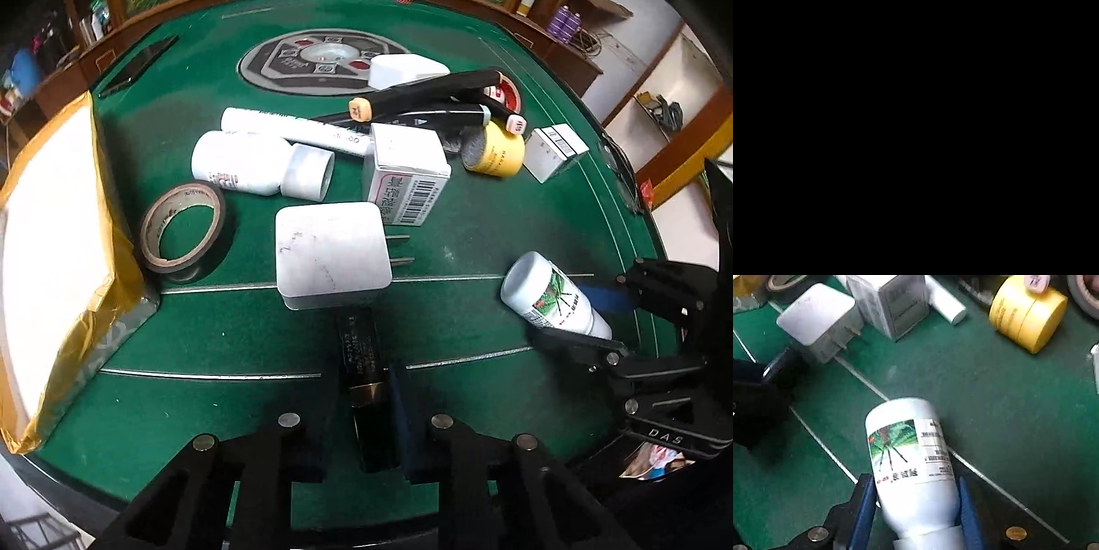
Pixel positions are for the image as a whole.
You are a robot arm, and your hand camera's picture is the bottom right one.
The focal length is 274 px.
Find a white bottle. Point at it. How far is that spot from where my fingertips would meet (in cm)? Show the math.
Where the fingertips would meet: at (918, 485), depth ≈ 12.9 cm
White bottle: at (914, 471), depth ≈ 10.2 cm
Ahead = object depth - fingertip depth = 10.2 - 12.9 = -2.7 cm
Right of the fingertips ≈ -0.2 cm
Down from the fingertips ≈ -1.3 cm
Distance = √(ahead² + right² + down²) = √((-2.7)² + (-0.2)² + (-1.3)²) = 3.0 cm
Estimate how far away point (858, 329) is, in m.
0.18
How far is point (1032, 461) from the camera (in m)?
0.13
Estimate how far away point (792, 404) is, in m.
0.17
